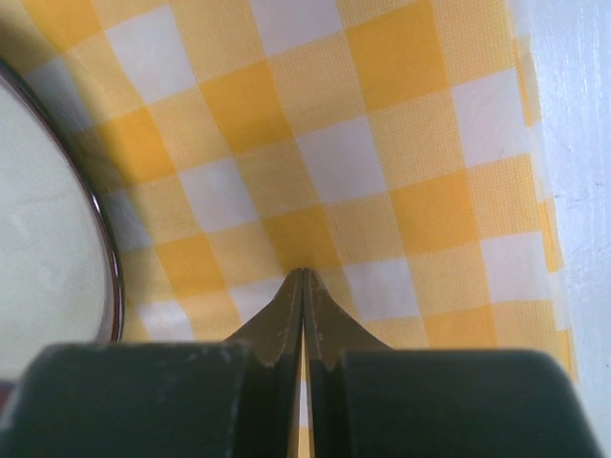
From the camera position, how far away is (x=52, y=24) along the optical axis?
4.97 inches

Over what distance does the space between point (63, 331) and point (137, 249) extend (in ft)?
0.218

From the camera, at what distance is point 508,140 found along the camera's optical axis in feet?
0.380

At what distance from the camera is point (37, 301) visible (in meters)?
0.172

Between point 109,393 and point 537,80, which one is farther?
point 537,80

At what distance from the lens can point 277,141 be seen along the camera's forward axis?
0.422 ft

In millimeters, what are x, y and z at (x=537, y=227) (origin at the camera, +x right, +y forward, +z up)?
(78, 124, 2)

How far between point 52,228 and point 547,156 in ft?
0.626

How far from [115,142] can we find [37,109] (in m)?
0.030

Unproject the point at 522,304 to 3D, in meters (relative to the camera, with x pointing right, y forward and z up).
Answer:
(0.078, 0.134, -0.026)

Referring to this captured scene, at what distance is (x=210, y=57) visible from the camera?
0.401 ft

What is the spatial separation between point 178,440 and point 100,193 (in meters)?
0.144

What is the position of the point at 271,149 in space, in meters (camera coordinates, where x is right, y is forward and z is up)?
(-0.013, 0.130, 0.030)

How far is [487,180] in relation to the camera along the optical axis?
0.121 metres

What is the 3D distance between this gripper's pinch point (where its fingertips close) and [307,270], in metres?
0.009

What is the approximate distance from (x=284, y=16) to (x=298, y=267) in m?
0.087

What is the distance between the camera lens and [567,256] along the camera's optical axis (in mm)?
126

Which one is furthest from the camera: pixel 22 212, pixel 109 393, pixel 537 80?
pixel 22 212

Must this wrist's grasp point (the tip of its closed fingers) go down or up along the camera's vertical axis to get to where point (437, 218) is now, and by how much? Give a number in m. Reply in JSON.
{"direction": "up", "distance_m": 0.023}

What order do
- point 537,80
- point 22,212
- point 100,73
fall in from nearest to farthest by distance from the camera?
point 537,80 → point 100,73 → point 22,212

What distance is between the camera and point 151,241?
0.152 meters

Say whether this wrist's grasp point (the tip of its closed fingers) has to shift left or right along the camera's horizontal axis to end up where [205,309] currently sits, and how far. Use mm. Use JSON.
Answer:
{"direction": "left", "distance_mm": 43}

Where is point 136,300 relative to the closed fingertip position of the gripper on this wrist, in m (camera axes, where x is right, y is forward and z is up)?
(-0.075, 0.014, -0.012)

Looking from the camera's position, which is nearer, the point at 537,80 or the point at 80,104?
the point at 537,80

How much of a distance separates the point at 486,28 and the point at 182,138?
0.343 ft

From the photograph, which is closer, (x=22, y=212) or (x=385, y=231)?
(x=385, y=231)

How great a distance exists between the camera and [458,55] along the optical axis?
0.110 metres
